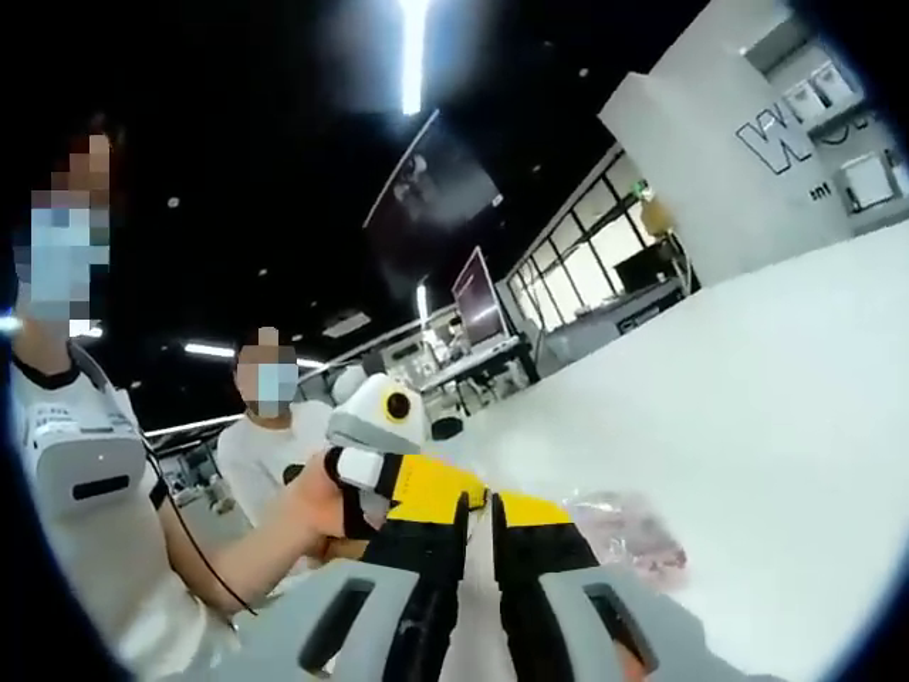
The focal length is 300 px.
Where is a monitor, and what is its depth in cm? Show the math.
Position in the image: (475, 290)
Endpoints: (465, 266), (489, 339)
Size in the image = sqrt((489 - 465)**2 + (339 - 266)**2) = 77 px
True size ~ 22.5 cm
Depth = focal length * true size / size in the image = 300 * 22.5 / 77 = 87.7 cm
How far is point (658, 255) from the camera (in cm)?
216.4
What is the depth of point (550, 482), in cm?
25.9
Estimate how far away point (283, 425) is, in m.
0.623
